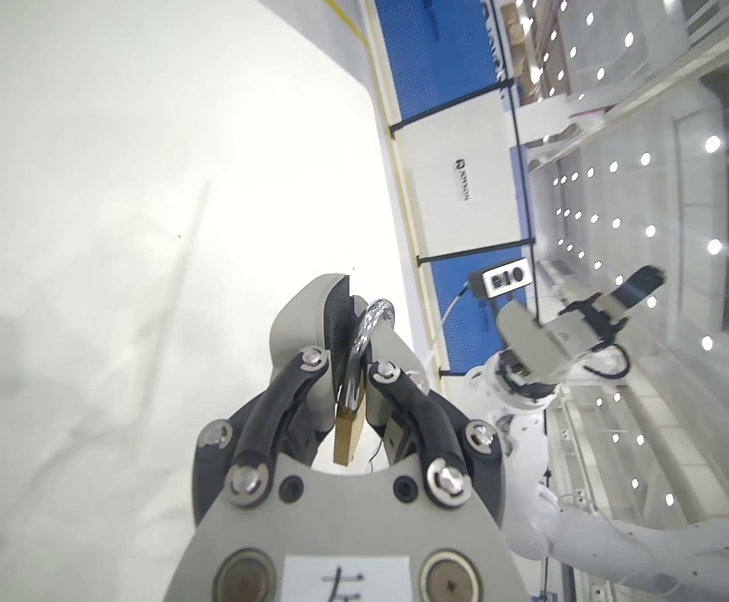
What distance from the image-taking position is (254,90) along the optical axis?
25.4 cm

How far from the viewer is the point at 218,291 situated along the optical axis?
20.8 centimetres

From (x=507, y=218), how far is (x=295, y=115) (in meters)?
2.68

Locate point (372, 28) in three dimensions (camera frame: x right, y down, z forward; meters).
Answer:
(0.168, -2.600, 2.440)

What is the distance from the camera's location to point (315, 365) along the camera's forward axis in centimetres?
9.2

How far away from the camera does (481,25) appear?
2.05 m

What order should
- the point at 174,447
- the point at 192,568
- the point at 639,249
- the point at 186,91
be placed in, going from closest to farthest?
the point at 192,568, the point at 174,447, the point at 186,91, the point at 639,249

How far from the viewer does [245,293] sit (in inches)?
9.02

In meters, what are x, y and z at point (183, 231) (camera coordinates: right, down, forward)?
(-0.120, -0.049, 0.187)

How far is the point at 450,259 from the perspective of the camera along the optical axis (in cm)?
284.0

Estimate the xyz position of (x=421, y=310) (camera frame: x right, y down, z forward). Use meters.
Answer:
(0.742, 0.107, 3.049)

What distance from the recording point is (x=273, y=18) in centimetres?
28.1

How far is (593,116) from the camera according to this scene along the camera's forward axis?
11.739 feet

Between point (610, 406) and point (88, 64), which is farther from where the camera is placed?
point (610, 406)

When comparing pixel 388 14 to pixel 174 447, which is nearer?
pixel 174 447

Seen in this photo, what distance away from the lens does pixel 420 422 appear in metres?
0.07

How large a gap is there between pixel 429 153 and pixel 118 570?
10.077 feet

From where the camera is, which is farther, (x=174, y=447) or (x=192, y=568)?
(x=174, y=447)

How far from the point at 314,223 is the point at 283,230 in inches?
2.20

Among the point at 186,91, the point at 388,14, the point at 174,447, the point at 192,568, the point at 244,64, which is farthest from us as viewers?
the point at 388,14

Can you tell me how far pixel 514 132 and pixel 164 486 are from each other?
2988mm

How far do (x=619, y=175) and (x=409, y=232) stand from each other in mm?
3921

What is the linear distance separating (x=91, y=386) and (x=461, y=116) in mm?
3036
